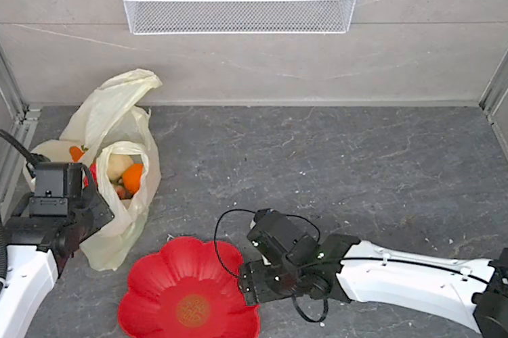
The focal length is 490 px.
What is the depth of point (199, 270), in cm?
94.3
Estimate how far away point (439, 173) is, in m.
1.100
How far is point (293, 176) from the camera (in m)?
1.098
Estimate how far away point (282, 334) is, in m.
0.875
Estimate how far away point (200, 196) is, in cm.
106.4
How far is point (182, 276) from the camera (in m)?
0.937
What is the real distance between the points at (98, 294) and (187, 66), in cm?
55.5
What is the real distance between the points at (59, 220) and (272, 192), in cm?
55.9
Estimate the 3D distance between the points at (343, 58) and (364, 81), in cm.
9.3
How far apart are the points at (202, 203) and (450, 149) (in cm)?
59.3
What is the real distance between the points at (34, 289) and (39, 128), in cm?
73.8
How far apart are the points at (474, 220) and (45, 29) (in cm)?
101.0
